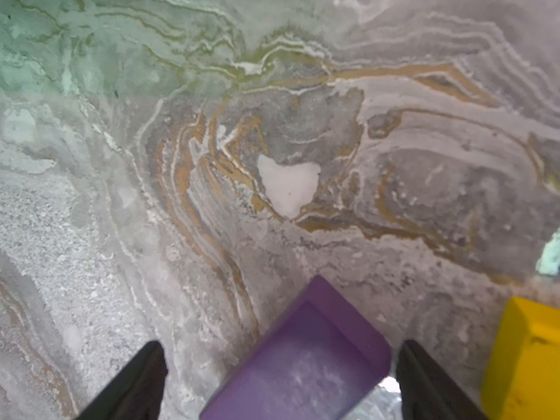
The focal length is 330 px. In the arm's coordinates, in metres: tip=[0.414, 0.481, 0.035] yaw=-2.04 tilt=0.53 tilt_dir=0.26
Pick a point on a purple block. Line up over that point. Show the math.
Purple block: pixel (298, 388)
Where the gripper would land: (280, 360)
Gap right in the image: about 0.006 m
Gap up in the image: about -0.007 m
Image right, in the arm's axes = (cos(yaw), sin(yaw)) = (cos(-2.04), sin(-2.04)) = (-0.452, -0.892)
Image up, in the arm's axes = (-sin(yaw), cos(yaw)) = (0.892, -0.452)
Move = gap right * image right + gap up * image up = 0.006 * (-0.452, -0.892) + (-0.007) * (0.892, -0.452) = (-0.009, -0.002) m
New position = tip + move = (0.414, 0.481) + (-0.009, -0.002) = (0.405, 0.479) m
Length of the move = sqrt((-0.009)^2 + (-0.002)^2) = 0.009 m
Lined up before the move (within 0.02 m)? 0.009 < 0.02, so yes
